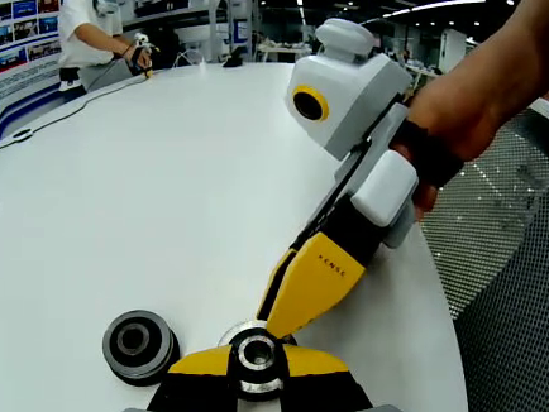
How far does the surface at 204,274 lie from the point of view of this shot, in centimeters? roughly 17.9 cm
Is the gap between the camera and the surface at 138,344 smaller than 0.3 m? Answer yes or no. yes
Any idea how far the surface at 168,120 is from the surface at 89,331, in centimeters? roughly 43.1 cm
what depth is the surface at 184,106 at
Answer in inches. roughly 21.9 in
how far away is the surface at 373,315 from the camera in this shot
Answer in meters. roughly 0.155 m
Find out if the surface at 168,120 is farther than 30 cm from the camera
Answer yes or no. yes
